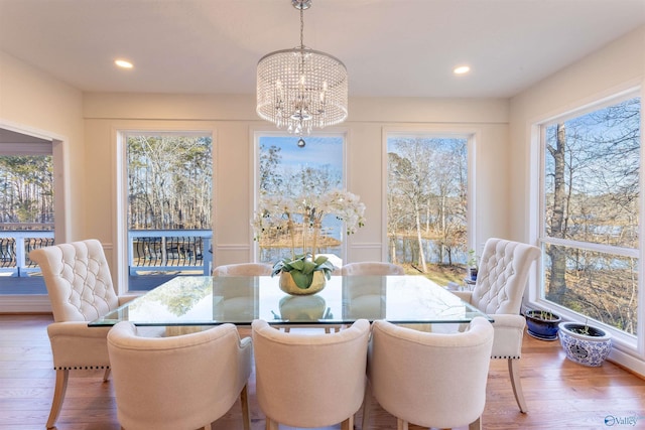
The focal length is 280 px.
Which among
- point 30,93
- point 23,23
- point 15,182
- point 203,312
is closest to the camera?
point 203,312

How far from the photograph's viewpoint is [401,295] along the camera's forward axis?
200cm

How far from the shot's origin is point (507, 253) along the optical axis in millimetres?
2066

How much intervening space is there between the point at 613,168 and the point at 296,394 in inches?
130

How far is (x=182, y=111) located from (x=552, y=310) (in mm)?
4857

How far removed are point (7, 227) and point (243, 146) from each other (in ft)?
10.5

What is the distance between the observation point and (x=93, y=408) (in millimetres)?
1850

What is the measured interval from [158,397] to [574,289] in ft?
12.2

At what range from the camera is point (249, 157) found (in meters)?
3.47

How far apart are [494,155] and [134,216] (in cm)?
471

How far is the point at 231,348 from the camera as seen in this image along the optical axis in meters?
1.32

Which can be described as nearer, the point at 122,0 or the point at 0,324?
the point at 122,0

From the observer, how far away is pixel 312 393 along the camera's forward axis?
1196 millimetres

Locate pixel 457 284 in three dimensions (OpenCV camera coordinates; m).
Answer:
(1.70, 0.88, 3.53)

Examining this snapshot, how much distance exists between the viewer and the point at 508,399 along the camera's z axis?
1.93m

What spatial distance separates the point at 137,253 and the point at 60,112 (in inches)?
70.9

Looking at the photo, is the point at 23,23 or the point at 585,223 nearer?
the point at 23,23

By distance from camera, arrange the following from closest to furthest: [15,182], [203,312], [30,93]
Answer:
[203,312]
[30,93]
[15,182]

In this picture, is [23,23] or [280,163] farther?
[280,163]

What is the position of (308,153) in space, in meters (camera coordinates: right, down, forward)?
(-0.18, -0.80, 3.62)

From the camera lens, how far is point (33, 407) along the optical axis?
186 centimetres

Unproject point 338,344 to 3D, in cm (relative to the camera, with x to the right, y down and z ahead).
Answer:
(7, 55, 117)

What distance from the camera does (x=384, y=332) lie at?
1.27 meters
